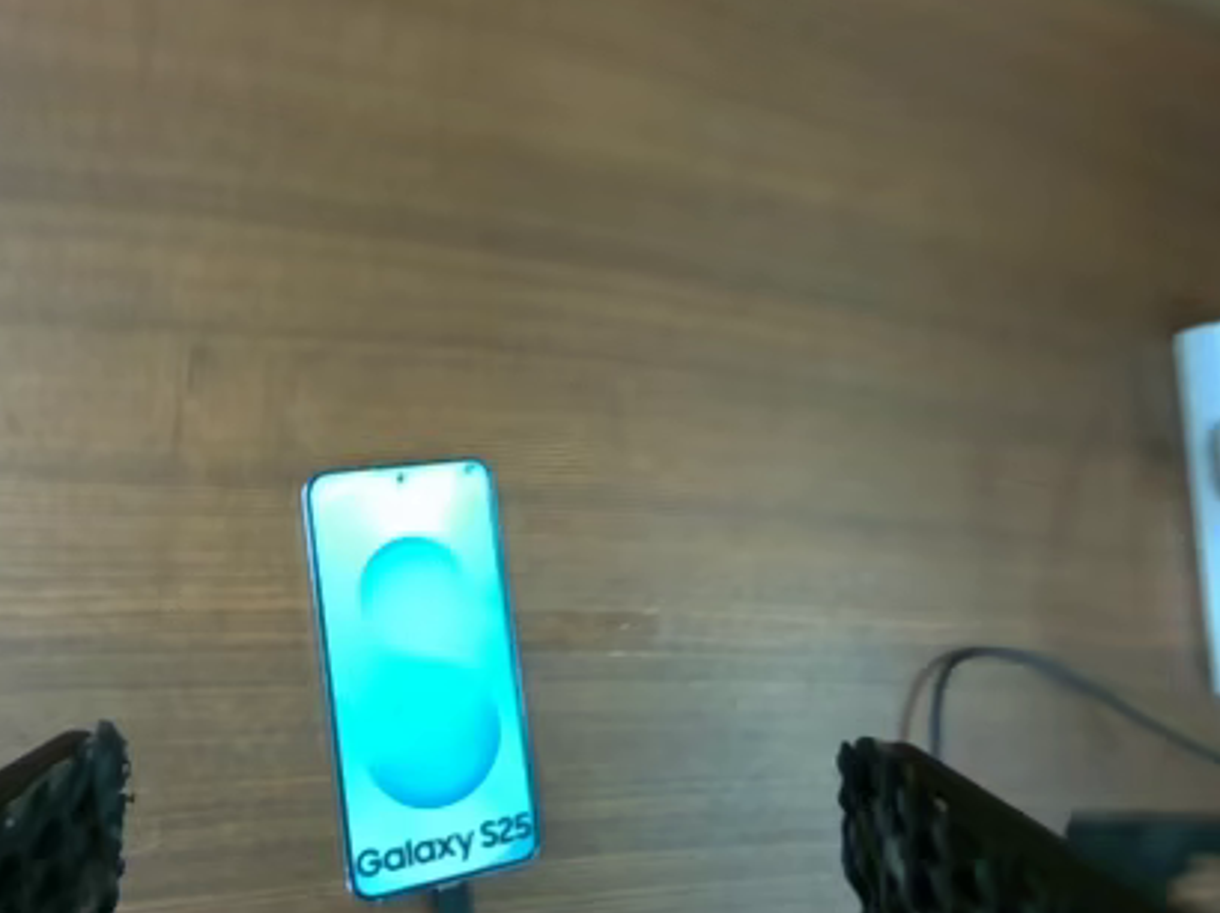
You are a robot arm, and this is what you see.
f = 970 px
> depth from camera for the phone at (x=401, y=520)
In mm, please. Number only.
347
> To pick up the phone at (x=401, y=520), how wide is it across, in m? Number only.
0.069
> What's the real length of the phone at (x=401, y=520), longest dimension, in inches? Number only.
5.7
